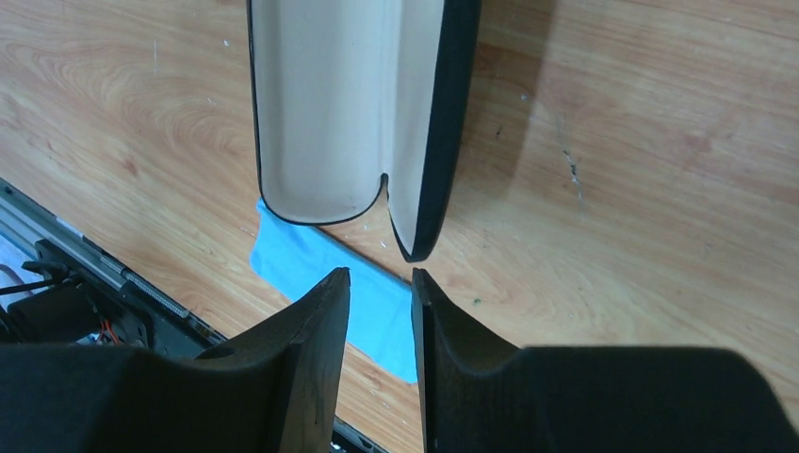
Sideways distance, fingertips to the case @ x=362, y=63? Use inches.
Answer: It's 0.4 in to the left.
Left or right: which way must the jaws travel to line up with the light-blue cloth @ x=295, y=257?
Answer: Left!
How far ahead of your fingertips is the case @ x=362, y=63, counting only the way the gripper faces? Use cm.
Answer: Around 10.1 cm to go.
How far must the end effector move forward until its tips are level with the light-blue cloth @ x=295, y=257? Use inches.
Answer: Approximately 2.9 in.
